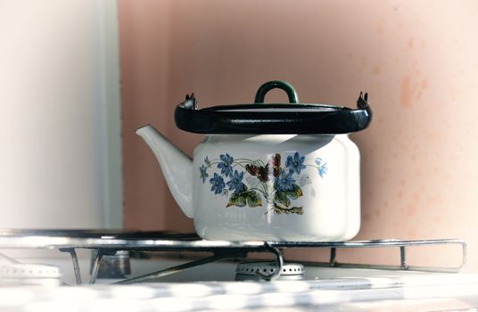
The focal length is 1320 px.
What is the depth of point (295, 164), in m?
1.308
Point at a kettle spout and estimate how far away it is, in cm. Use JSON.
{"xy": [172, 167], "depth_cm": 142.0}
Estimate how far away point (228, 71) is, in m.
1.726
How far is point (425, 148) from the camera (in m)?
1.500
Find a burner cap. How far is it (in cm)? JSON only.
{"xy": [268, 269], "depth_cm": 131.4}
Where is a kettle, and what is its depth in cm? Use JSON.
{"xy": [267, 168], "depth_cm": 130.8}
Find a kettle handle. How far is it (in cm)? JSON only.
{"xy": [279, 86], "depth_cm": 139.6}
